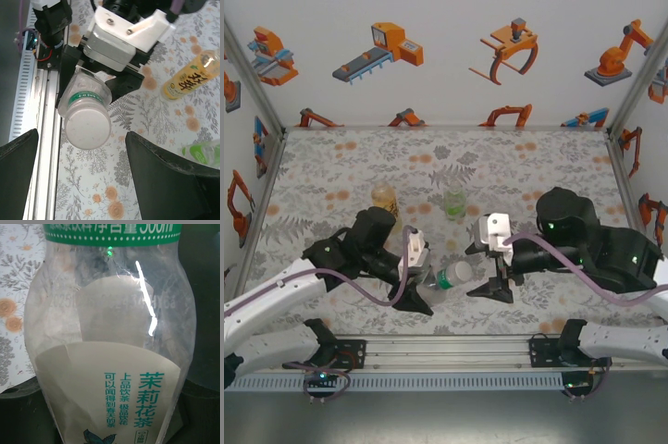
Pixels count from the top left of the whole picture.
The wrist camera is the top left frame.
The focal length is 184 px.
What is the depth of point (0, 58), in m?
0.534
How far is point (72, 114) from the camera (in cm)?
14.7
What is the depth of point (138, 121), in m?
0.519
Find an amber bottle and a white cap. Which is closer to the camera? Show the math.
Amber bottle: at (194, 76), depth ≈ 41.2 cm
White cap: at (87, 123), depth ≈ 14.8 cm
Comparison: 14.8 < 41.2
Closer to the camera: white cap
